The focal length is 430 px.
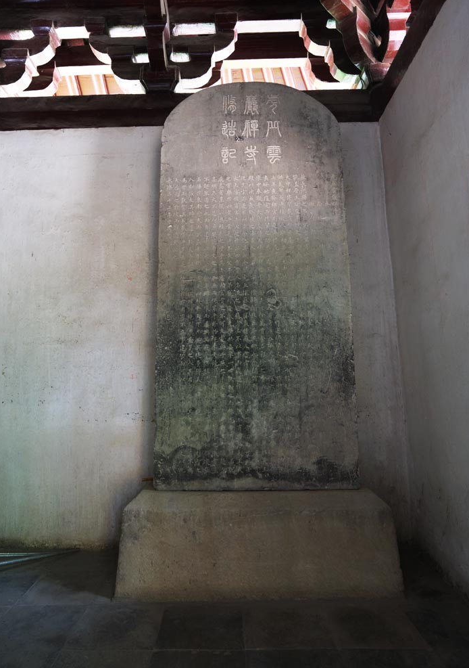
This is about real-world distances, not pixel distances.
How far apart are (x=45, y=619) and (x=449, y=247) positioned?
2.23m

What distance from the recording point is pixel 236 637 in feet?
4.94

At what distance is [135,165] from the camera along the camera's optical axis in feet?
8.84

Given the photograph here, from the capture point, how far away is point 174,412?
2.15m

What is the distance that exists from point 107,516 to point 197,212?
5.63ft

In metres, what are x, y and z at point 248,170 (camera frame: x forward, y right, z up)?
(2.39, 0.08, 0.90)

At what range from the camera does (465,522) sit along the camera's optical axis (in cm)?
177

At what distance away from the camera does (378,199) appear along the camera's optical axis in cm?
264

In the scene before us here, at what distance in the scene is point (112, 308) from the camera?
2525mm

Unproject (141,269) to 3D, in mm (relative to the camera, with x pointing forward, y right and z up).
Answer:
(2561, -550, 380)

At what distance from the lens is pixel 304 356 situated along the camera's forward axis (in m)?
2.18

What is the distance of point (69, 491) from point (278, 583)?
4.04 feet

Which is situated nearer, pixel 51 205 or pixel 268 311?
pixel 268 311

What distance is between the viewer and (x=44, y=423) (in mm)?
2410

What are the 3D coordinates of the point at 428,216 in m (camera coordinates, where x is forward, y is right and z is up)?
(2.11, 0.94, 0.57)

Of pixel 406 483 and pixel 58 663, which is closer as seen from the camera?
pixel 58 663

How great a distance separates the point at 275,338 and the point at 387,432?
84 centimetres

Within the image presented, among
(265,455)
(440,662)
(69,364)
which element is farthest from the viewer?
(69,364)

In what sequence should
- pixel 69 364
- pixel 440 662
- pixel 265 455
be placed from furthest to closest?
pixel 69 364 > pixel 265 455 > pixel 440 662

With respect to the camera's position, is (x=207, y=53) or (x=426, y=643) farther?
(x=207, y=53)

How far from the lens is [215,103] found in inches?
98.4

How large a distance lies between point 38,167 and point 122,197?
0.59m

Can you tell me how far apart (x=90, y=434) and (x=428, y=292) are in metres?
1.93
